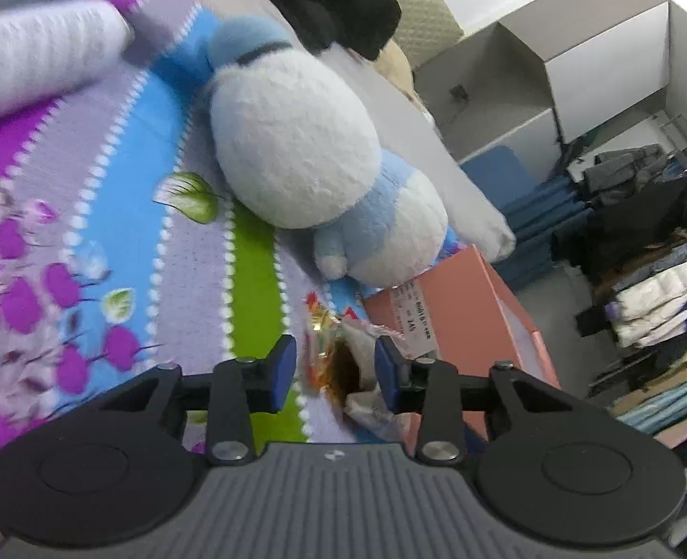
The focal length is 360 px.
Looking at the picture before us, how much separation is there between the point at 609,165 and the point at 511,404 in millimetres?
1870

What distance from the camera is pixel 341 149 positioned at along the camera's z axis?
219 millimetres

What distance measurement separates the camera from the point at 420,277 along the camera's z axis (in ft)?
1.002

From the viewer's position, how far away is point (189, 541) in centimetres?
3.8

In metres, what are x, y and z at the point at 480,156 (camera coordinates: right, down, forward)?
(0.797, -0.701, 1.879)

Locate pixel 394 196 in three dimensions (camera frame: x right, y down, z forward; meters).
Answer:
(0.039, -0.063, 0.264)

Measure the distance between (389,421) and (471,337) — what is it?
90 millimetres

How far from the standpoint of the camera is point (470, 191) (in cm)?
99.3

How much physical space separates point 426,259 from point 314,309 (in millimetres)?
101

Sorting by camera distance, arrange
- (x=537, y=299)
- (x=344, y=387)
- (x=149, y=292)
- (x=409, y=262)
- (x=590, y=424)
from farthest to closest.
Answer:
(x=537, y=299)
(x=409, y=262)
(x=344, y=387)
(x=149, y=292)
(x=590, y=424)

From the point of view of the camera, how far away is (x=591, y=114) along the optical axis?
1.676 meters

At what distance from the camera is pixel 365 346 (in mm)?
237

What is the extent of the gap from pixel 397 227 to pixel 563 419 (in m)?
0.216

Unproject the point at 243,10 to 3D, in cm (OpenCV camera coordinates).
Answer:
(-10.6, -28.6, 29.3)

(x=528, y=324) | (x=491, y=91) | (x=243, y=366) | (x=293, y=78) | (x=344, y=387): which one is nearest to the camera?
(x=243, y=366)

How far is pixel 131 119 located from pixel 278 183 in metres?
0.108

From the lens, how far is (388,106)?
0.659m

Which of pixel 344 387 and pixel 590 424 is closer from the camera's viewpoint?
pixel 590 424

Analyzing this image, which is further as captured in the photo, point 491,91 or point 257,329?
point 491,91

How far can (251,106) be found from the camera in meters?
0.193

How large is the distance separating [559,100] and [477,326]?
2007 mm

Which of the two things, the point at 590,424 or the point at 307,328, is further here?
the point at 307,328

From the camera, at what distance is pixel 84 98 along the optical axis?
0.154m
